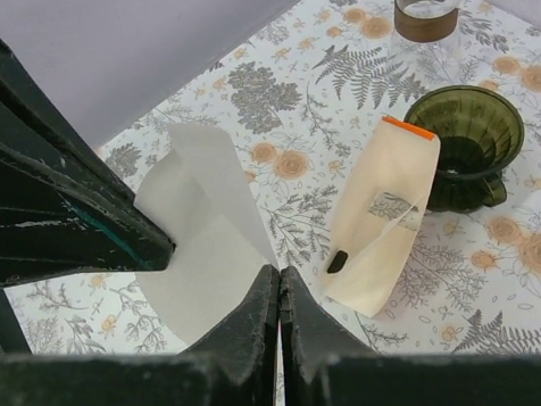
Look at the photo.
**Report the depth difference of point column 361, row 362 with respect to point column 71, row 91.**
Around -22.7 inches, I think.

